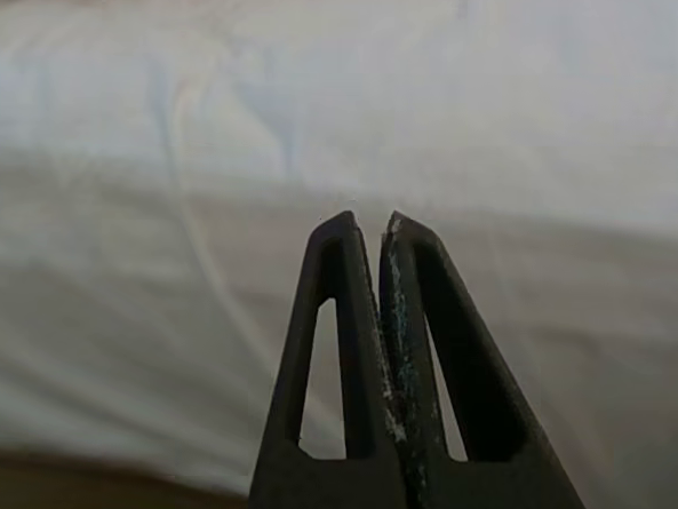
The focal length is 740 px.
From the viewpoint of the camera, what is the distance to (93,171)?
41.8cm

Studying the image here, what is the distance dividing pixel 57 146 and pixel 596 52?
1.096 feet

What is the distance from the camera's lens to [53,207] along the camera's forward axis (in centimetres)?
42.7

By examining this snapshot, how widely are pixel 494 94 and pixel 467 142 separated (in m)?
0.047

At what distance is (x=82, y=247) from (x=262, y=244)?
0.109 meters

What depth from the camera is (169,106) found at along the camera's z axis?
0.434 m

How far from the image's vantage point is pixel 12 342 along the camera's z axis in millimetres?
471

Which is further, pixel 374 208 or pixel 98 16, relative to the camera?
pixel 98 16

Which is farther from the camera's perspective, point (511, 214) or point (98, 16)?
point (98, 16)

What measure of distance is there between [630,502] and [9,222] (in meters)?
0.409

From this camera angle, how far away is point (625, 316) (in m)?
0.390

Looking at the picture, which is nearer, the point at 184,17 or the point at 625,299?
the point at 625,299

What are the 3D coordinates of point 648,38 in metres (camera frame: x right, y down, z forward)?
(0.201, -0.140, 0.487)

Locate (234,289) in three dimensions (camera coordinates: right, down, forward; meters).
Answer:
(-0.060, 0.020, 0.418)

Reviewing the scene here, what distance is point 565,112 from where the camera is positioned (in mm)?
419

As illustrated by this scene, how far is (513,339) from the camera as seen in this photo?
1.325 ft

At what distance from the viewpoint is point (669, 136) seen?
405 mm

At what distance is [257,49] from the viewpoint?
480mm

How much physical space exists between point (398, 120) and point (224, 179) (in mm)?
102

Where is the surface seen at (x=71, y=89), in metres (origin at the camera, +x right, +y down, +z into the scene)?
(-0.161, -0.099, 0.442)

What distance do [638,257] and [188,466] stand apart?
0.323m
